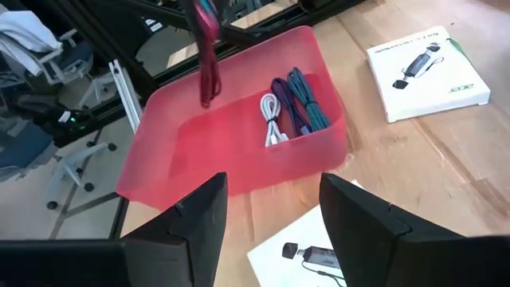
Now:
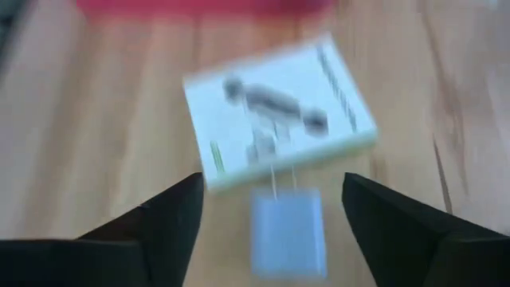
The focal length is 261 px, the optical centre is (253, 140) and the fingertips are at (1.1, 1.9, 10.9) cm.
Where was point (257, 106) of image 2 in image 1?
[314, 255]
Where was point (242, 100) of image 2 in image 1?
[298, 254]
